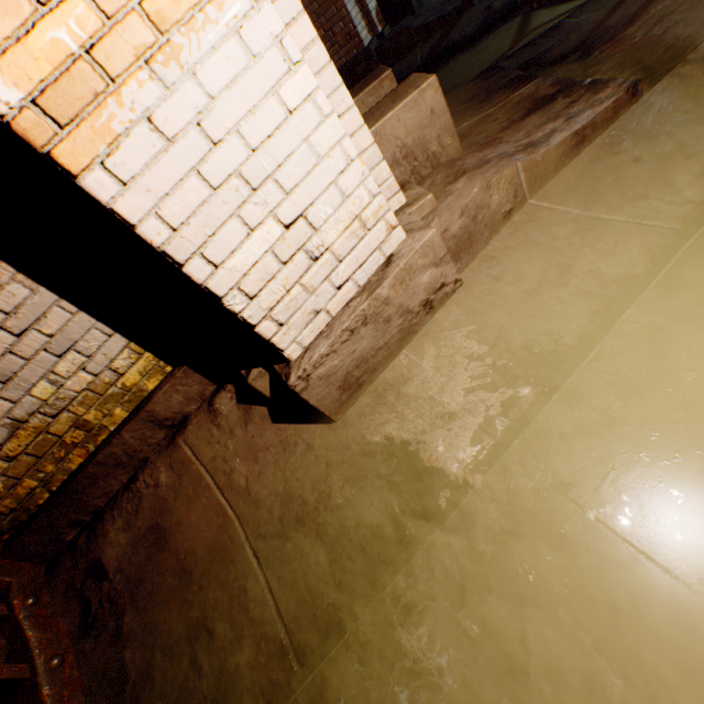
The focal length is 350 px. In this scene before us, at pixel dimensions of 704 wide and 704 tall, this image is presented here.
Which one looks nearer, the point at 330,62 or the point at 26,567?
the point at 330,62

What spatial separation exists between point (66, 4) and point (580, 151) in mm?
2291

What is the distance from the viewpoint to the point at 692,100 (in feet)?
5.93

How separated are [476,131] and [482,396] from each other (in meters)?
1.94

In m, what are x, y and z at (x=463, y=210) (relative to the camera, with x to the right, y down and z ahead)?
(0.57, -0.72, 1.79)

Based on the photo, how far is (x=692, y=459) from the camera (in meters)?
1.16

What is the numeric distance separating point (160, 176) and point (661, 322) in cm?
198

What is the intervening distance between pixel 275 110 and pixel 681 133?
6.49 ft

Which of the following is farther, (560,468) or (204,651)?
(204,651)

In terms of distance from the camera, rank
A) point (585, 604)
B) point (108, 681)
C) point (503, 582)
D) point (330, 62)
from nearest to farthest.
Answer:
point (585, 604), point (503, 582), point (330, 62), point (108, 681)

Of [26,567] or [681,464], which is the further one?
[26,567]

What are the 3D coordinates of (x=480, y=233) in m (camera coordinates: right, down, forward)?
(0.70, -0.64, 1.91)

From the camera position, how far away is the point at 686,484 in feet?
3.71

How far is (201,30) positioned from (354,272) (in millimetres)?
983

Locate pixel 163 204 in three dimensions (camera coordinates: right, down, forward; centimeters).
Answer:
(-64, -50, 119)

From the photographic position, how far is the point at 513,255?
1862mm

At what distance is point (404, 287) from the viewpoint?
172 centimetres

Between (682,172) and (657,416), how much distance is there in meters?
1.20

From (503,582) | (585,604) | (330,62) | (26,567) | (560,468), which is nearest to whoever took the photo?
(585,604)

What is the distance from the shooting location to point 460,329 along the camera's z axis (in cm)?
179

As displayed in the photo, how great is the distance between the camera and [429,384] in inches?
67.6

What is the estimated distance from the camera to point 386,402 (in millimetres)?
1778

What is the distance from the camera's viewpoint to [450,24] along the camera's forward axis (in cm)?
496
